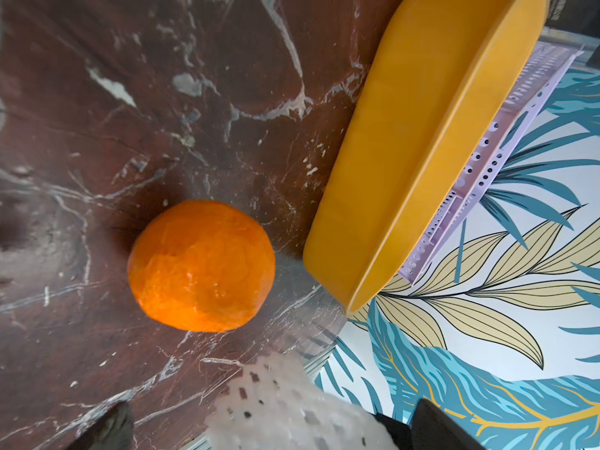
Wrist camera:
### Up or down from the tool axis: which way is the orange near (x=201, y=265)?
up

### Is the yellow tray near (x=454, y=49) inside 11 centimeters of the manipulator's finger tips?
Nope.

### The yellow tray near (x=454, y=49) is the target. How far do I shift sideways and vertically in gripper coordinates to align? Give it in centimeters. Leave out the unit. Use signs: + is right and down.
9.7, -11.0

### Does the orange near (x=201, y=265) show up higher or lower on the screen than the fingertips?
Higher.

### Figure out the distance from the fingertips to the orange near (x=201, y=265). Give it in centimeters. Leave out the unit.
5.4

